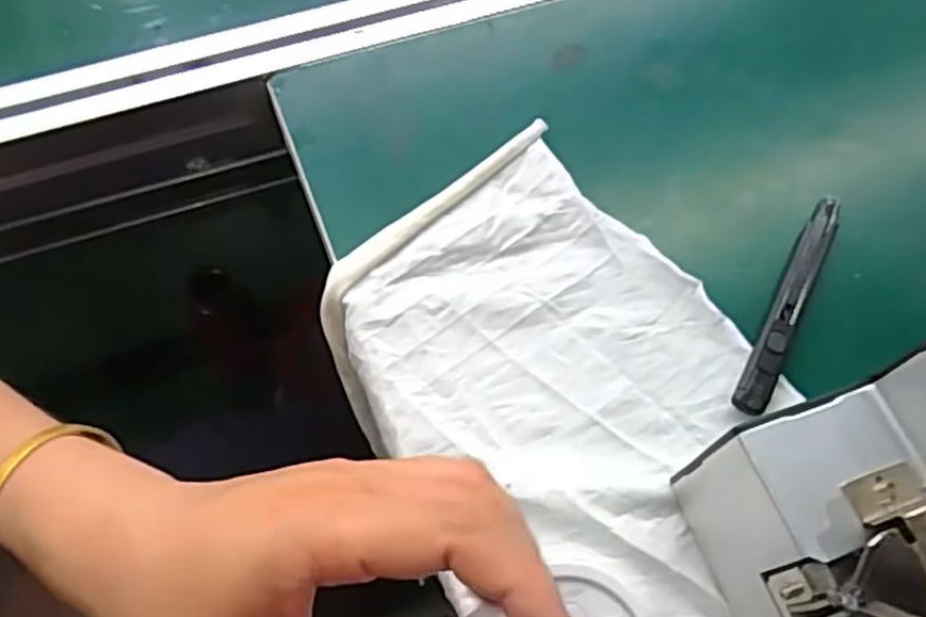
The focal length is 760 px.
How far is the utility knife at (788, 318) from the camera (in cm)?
37.5
